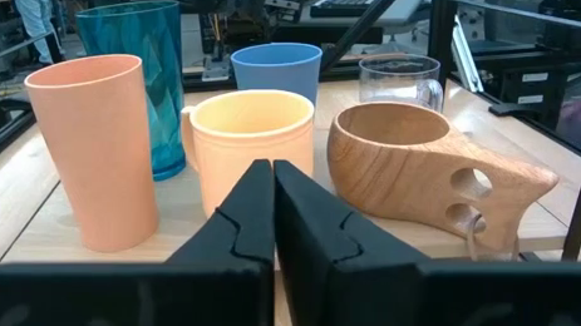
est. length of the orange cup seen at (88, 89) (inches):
6
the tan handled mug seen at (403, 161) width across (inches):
3
